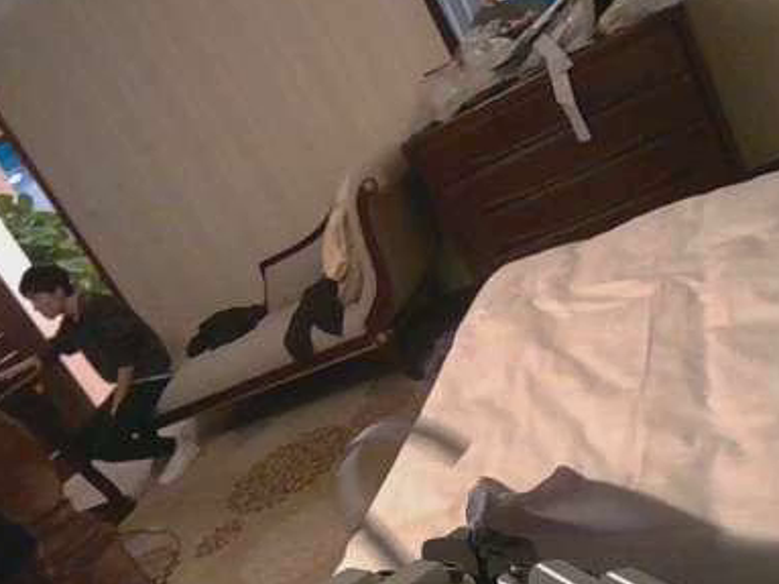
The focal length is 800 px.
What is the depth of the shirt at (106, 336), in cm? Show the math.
Real size ≈ 53.1 cm
Opposite edges: (64, 320), (170, 361)
Size in pixels = √((170 − 64)² + (361 − 320)²) = 114 px
Distance from the camera = focal length × real size ÷ size in pixels = 800 × 53.1 ÷ 114 = 372.6 cm
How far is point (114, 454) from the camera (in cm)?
385.2
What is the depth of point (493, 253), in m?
3.39
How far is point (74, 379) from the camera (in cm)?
518.4
